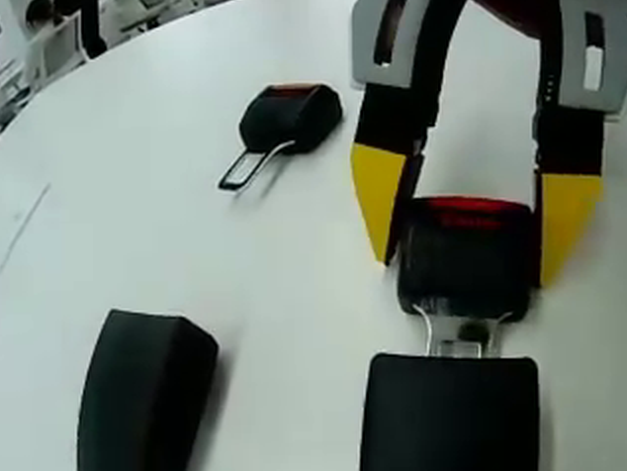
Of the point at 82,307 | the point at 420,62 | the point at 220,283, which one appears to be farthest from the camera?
the point at 82,307

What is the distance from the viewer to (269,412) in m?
0.150

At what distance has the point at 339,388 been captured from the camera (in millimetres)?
147

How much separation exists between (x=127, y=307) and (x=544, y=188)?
0.206 m

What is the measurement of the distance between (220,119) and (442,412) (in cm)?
27.4

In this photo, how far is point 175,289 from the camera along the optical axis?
20.7cm

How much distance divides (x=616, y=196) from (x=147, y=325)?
221 millimetres

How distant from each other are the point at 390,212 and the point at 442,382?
75 millimetres

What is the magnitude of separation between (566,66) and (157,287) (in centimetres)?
20.8

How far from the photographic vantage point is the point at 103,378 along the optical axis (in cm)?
15.1

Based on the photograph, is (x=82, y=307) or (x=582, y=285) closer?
(x=582, y=285)

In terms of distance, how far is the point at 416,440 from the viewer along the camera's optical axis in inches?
3.63

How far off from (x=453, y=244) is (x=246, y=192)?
0.434 feet

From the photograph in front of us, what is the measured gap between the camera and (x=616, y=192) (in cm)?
16.7

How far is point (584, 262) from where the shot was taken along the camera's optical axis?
0.149 meters

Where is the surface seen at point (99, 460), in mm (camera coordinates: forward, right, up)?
(132, -90, -78)

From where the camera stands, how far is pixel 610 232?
15.4 cm

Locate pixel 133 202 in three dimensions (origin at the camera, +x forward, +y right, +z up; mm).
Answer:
(275, -128, 27)

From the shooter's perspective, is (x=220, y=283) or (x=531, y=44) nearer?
(x=220, y=283)

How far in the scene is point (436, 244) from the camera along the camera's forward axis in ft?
0.480

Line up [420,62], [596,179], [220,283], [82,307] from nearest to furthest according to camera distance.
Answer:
[596,179] < [420,62] < [220,283] < [82,307]

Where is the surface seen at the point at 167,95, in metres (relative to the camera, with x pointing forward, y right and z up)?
(0.386, -0.152, 0.139)

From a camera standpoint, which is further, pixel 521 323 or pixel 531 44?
pixel 531 44
